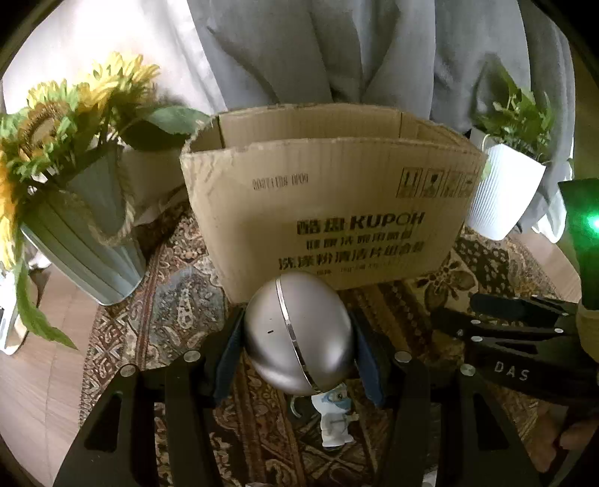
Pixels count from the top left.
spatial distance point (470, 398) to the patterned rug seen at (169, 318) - 24.5 cm
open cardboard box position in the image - (330, 210)
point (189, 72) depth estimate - 20.1 cm
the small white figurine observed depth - 12.7 cm
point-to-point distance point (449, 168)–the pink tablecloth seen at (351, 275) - not found
